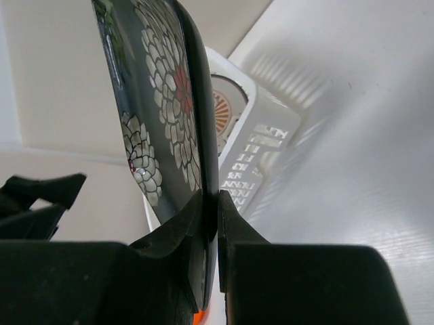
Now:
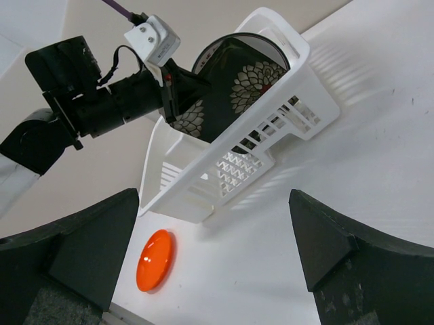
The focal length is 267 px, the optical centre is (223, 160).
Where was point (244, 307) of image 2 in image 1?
hidden
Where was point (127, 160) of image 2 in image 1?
[127, 216]
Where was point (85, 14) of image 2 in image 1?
[39, 103]
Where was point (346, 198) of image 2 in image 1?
[335, 188]
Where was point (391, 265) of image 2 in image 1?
on the gripper
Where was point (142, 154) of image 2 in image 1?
[139, 204]
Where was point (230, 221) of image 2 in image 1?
hidden
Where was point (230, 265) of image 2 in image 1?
hidden
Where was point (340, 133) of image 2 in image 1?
[308, 133]
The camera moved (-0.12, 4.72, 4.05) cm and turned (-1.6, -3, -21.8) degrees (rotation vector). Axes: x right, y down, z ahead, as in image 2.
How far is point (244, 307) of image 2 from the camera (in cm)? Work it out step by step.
Match in image 1: hidden, so can't triangulate
Depth ≈ 40.7 cm
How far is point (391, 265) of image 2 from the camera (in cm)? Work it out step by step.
Match in image 1: it moves with the camera, so can't triangulate
Depth ≈ 6.0 cm
